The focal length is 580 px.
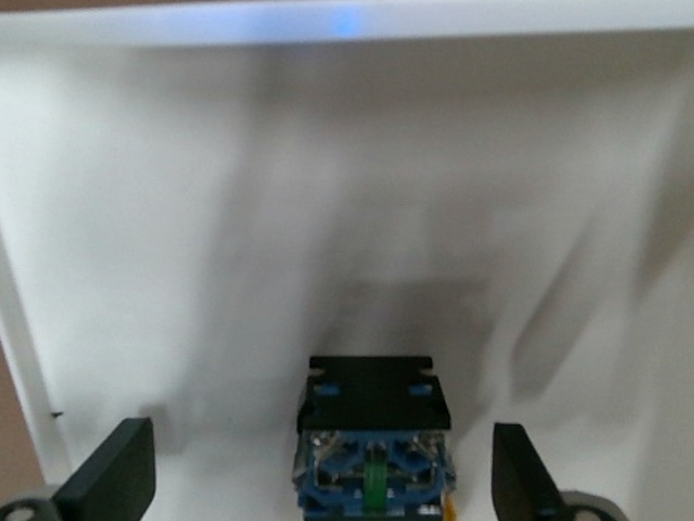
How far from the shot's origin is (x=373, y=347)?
0.152 meters

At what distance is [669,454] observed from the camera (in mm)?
165

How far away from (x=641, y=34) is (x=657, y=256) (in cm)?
5.4

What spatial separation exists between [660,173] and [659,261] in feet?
0.077

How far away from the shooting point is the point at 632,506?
0.176 m

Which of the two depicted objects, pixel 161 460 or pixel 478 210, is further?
pixel 161 460

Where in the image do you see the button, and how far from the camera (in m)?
(376, 475), 0.130 m

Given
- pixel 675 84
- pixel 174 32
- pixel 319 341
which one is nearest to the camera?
pixel 174 32

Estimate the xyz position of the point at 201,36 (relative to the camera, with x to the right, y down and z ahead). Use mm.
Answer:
(-18, -28, 70)

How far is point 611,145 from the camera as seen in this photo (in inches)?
4.89

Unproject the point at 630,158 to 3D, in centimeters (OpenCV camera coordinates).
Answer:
(6.4, -2.3, 12.5)

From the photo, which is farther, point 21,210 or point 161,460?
point 161,460

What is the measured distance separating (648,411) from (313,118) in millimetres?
123

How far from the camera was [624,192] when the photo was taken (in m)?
0.130

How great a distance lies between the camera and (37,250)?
5.39 inches

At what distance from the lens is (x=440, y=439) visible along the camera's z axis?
0.133 m

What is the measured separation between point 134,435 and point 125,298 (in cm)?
3.3

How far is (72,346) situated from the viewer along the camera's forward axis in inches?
5.88
